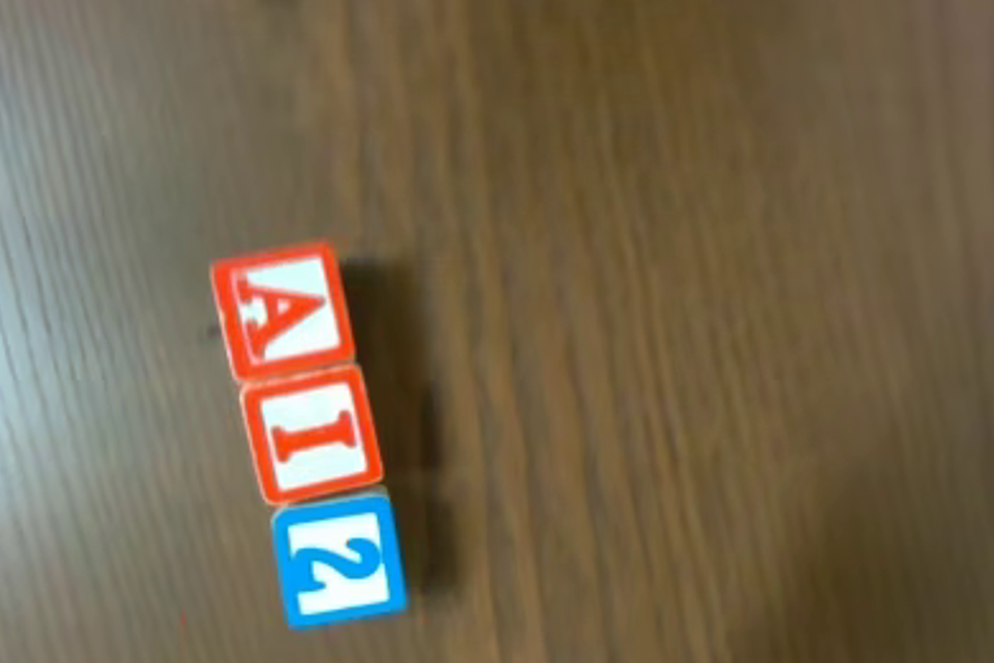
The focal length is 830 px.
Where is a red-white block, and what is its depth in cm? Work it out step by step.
Position in the image: (312, 429)
Edges: (250, 448), (370, 423)
Size in pixels = √((370 − 250)² + (448 − 423)²) = 123 px
Real size ≈ 2.9 cm
Distance = focal length × real size ÷ size in pixels = 830 × 2.9 ÷ 123 = 19.6 cm
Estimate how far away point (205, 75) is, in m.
0.221
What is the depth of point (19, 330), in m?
0.216
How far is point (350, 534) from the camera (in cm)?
20.2
